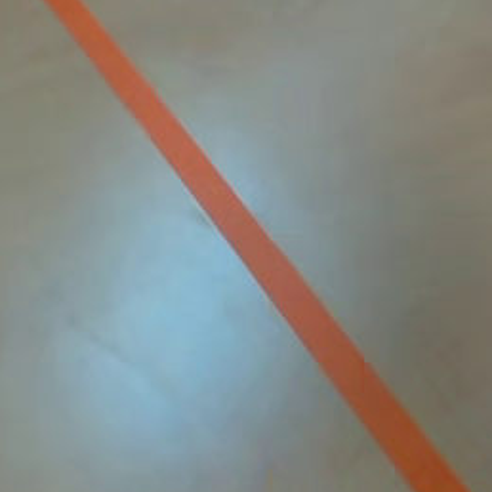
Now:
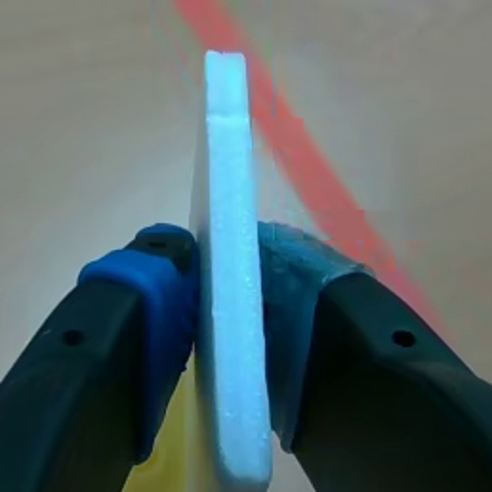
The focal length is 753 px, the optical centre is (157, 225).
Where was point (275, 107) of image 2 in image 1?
[151, 102]
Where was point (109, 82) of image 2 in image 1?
[25, 101]
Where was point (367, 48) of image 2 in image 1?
[221, 46]
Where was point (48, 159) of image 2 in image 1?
out of view
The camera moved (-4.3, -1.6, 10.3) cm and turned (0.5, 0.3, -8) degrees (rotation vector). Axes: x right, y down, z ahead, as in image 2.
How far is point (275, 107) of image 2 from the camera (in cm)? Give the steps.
Same point in image 1: (151, 102)
Lens distortion: small
With the camera's turn undone = (151, 102) rotated by (-0.5, -0.3, 8) degrees = (164, 109)
Shift in x = 164 - 275 = -111 px
Pixels from centre = 164 - 157 = 7 px
Depth = (focal length × move right - pixels from centre × move ahead) / shift = (753 × (-4.3) - 7 × 10.3) / (-111) = (-3237.9 - 72.1) / (-111) = -3310 / (-111) = 29.8 cm
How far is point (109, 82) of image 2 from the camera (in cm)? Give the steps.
Same point in image 1: (25, 101)
Lens distortion: small
With the camera's turn undone = (25, 101) rotated by (-0.5, -0.3, 8) degrees = (39, 90)
Shift in x = 39 - 109 = -70 px
Pixels from centre = 39 - 157 = -118 px
Depth = (focal length × move right - pixels from centre × move ahead) / shift = (753 × (-4.3) - (-118) × 10.3) / (-70) = (-3237.9 - (-1215.4)) / (-70) = -2022.5 / (-70) = 28.9 cm
